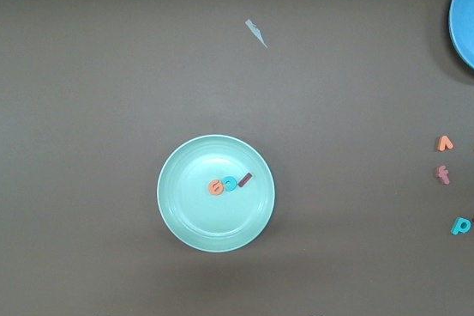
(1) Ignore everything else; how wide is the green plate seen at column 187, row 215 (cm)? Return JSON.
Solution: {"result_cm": 19.8}
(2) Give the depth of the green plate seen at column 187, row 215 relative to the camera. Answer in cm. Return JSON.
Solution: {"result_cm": 57.8}
